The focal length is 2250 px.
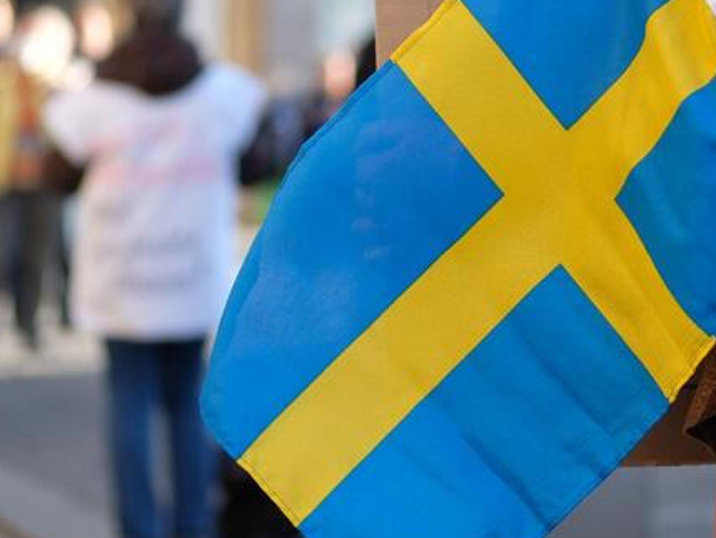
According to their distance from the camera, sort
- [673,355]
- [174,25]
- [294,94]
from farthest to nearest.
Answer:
1. [294,94]
2. [174,25]
3. [673,355]

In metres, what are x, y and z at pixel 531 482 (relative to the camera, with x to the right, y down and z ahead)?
(0.16, 0.20, 2.10)

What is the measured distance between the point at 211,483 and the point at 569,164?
17.7ft

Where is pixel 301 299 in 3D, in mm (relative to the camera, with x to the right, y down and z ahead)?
(-52, 28, 2075)

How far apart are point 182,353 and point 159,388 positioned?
0.13m

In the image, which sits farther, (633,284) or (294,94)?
(294,94)

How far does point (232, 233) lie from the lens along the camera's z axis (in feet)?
24.6

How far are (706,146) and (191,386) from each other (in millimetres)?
5314

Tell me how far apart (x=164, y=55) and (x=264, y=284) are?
16.4ft

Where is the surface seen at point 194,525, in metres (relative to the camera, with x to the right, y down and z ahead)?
(-0.52, 0.81, 7.13)

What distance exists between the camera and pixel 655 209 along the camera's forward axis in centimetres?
205

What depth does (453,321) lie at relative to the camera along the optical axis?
82.1 inches

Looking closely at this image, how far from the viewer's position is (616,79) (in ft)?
6.81

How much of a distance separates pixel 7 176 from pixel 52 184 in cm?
581

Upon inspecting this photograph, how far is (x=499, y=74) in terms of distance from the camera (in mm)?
2084

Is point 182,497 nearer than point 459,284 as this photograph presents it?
No

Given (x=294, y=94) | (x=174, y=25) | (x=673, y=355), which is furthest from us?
(x=294, y=94)

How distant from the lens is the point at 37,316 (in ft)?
42.9

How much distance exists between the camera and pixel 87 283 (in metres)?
7.10

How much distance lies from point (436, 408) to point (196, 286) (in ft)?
16.5

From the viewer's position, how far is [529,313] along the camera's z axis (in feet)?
6.85

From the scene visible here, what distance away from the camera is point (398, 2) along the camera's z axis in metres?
2.25
